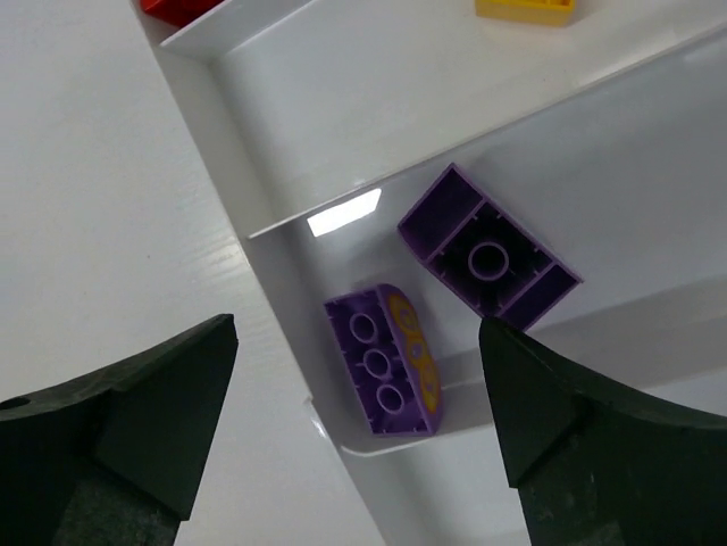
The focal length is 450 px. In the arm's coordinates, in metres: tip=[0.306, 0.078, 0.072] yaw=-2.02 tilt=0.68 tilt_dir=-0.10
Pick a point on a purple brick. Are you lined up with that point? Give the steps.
Purple brick: at (462, 238)
Where the gripper would land if lowered vertically: (381, 298)
Gap right in the picture ≈ 0.032 m
Gap up in the picture ≈ 0.028 m
Picture right, in the arm's axes = (cos(yaw), sin(yaw)) = (cos(-2.02), sin(-2.02)) = (-0.434, -0.901)
Picture up, in the arm's axes = (-sin(yaw), cos(yaw)) = (0.901, -0.434)
Move = gap right · picture right + gap up · picture up = 0.032 · (-0.434, -0.901) + 0.028 · (0.901, -0.434) = (0.011, -0.041) m
Target = tip + move = (0.306, 0.078) + (0.011, -0.041) = (0.317, 0.037) m
Distance to move = √(0.011² + (-0.041)²) = 0.042 m
Lined up (within 0.02 m)? 0.042 ≥ 0.02, so no
